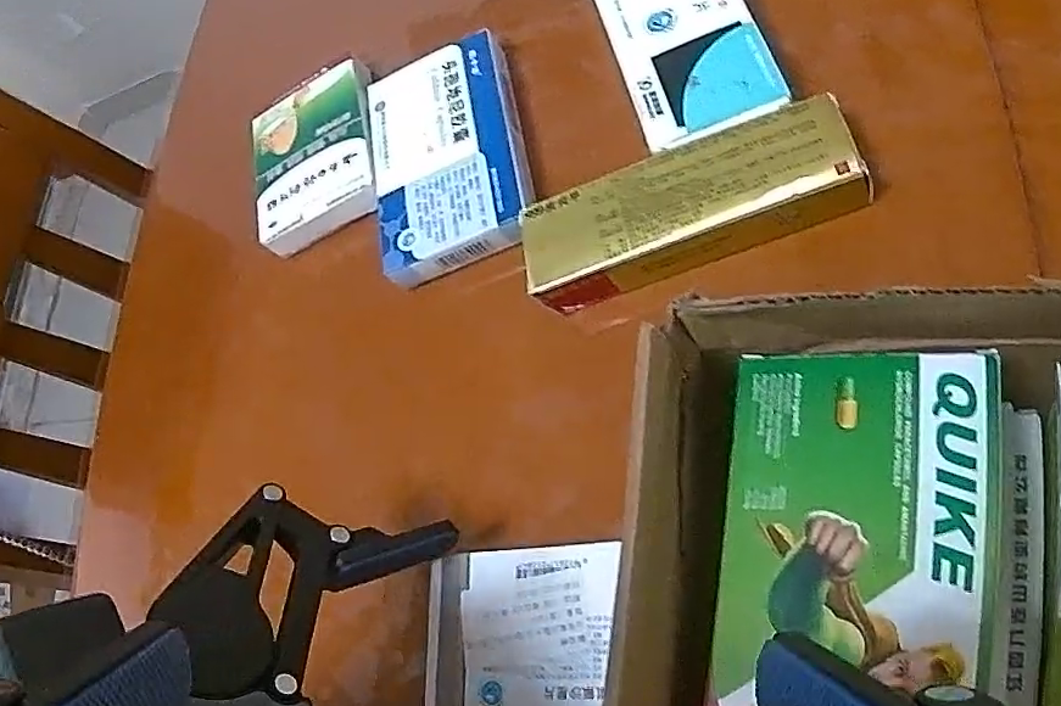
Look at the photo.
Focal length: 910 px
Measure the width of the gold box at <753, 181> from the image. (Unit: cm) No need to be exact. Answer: Roughly 4 cm.
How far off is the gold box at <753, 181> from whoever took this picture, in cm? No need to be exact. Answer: 31 cm.
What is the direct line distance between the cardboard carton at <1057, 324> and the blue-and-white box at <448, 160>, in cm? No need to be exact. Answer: 27 cm or so.
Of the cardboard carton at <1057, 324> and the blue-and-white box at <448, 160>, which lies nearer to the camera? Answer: The cardboard carton, I think.
